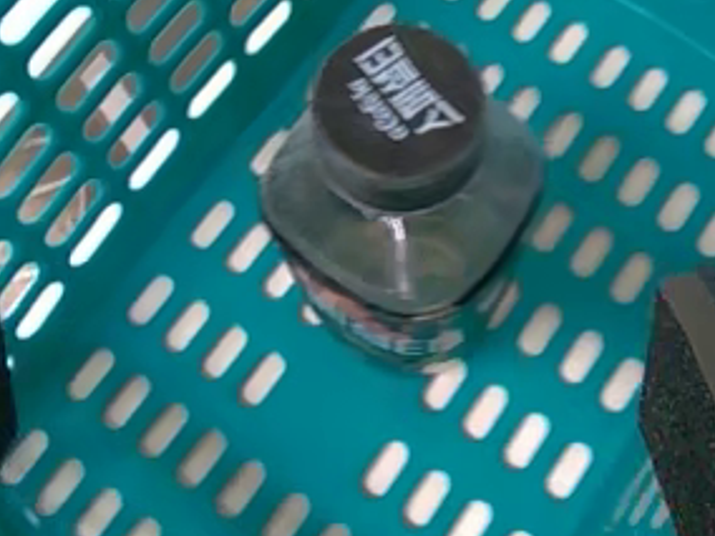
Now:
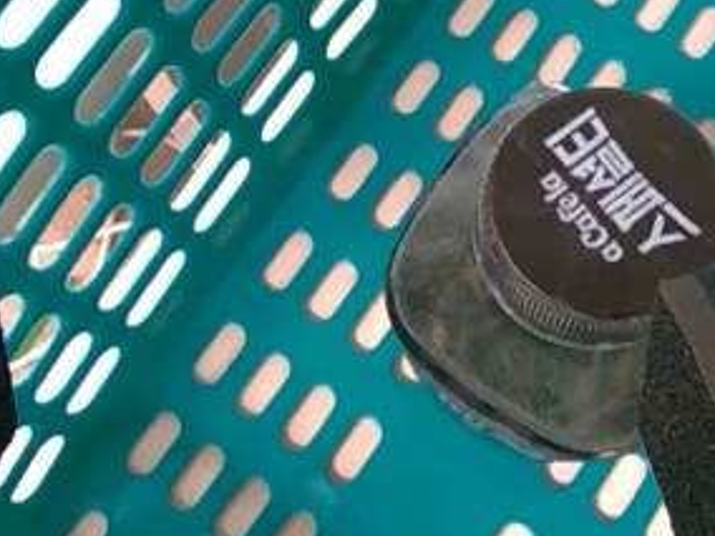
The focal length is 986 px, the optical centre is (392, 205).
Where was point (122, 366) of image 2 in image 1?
[65, 302]
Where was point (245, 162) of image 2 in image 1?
[174, 132]
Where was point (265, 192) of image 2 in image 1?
[193, 166]
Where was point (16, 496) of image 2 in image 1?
out of view
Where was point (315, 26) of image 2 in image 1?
[235, 23]
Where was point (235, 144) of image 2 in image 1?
[165, 115]
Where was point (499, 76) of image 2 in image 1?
hidden
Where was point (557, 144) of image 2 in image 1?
[363, 61]
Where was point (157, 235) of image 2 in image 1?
[97, 185]
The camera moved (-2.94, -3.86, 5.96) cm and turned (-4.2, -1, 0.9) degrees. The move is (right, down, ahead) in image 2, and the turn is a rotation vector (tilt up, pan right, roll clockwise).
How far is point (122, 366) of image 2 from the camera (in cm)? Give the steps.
Same point in image 1: (65, 302)
Lens distortion: small
Corrected for the turn = (65, 302) rotated by (4.2, 1, -0.9) degrees = (86, 234)
Parallax in y = 234 - 366 = -132 px
Pixels from centre = 234 - 205 = 29 px
Depth = (focal length * move down - pixels from centre * move ahead) / parallax = (986 * (-3.86) - 29 * 5.96) / (-132) = (-3805.96 - 172.84) / (-132) = -3978.8 / (-132) = 30.1 cm
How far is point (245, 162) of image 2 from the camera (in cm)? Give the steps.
Same point in image 1: (174, 132)
Lens distortion: small
Corrected for the turn = (174, 132) rotated by (4.2, 1, -0.9) degrees = (189, 63)
Parallax in y = 63 - 162 = -99 px
Pixels from centre = 63 - 205 = -142 px
Depth = (focal length * move down - pixels from centre * move ahead) / parallax = (986 * (-3.86) - (-142) * 5.96) / (-99) = (-3805.96 - (-846.32)) / (-99) = -2959.64 / (-99) = 29.9 cm
